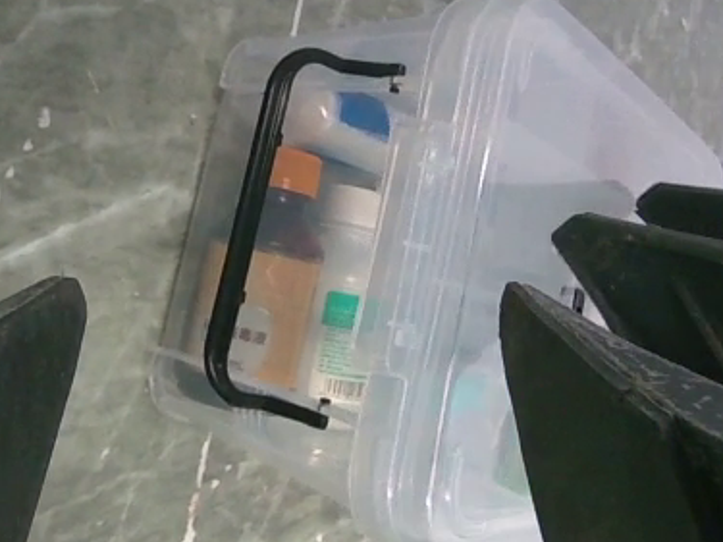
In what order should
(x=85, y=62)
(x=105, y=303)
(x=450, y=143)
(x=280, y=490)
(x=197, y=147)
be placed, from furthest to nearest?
(x=280, y=490) → (x=197, y=147) → (x=105, y=303) → (x=85, y=62) → (x=450, y=143)

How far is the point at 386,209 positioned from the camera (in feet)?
0.68

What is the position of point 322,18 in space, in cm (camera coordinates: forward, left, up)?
(33.3, 1.7, 11.4)

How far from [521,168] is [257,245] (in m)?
0.10

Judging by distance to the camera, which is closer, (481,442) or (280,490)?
(481,442)

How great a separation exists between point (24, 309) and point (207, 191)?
0.18 m

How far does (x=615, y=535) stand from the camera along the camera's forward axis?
0.10 meters

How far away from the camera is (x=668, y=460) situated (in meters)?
0.08

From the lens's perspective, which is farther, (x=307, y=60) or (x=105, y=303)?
(x=105, y=303)

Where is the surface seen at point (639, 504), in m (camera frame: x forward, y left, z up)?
(0.090, -0.032, -0.027)

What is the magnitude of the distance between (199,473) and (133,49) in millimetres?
173

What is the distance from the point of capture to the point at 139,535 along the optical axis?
30.0cm

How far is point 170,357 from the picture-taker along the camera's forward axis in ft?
0.95

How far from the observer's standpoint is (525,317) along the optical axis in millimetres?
133

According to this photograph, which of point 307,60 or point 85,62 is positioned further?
point 85,62

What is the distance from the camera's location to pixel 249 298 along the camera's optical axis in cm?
27.4

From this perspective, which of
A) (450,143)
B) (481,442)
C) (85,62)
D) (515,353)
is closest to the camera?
(515,353)

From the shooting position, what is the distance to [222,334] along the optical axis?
0.21 meters

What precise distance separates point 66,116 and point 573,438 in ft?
0.68

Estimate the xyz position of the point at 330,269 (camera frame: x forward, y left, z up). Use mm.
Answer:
(306, 13, 1)

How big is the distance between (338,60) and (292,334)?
0.348 feet

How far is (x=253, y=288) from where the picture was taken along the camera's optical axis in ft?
0.90

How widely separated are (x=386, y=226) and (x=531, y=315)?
0.271 feet
